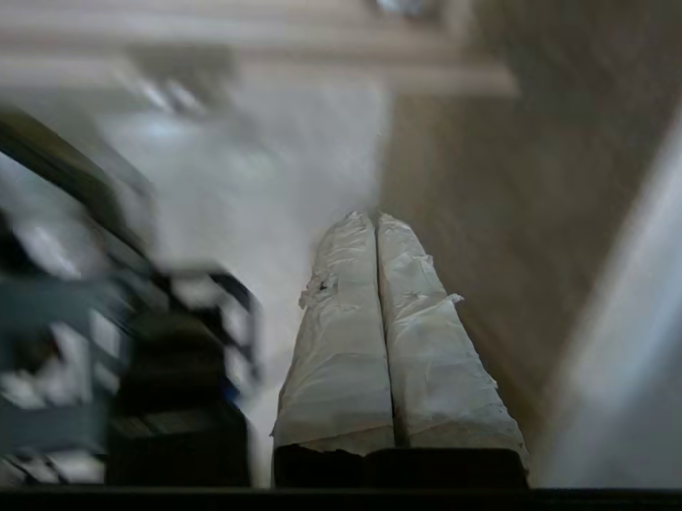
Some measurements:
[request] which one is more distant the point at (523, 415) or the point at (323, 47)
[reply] the point at (523, 415)
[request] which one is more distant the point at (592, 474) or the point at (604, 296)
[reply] the point at (592, 474)
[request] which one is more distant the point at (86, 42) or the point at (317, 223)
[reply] the point at (317, 223)
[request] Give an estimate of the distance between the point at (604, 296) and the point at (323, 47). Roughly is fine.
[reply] approx. 40 cm
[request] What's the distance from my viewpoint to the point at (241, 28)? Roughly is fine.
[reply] approx. 51 cm
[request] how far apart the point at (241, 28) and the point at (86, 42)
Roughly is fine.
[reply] approx. 16 cm
